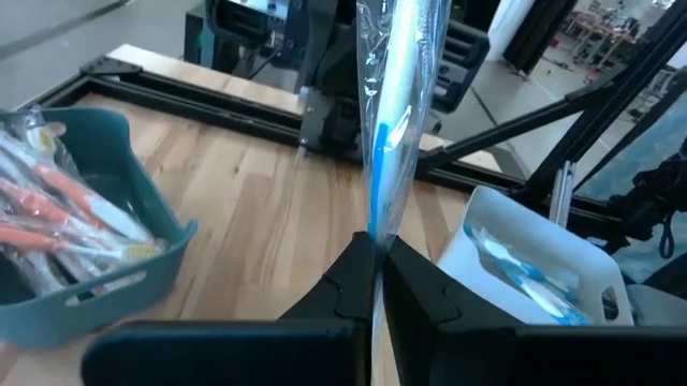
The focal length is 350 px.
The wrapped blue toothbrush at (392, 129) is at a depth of 0.095 meters.
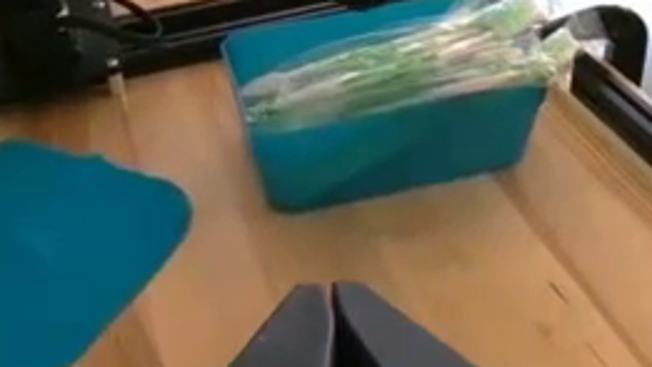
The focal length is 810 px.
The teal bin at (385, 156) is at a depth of 0.489 meters.
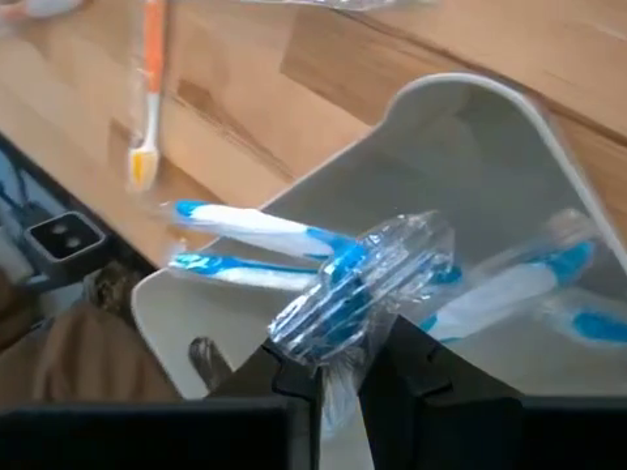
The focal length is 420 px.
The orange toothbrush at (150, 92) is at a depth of 0.255 meters.
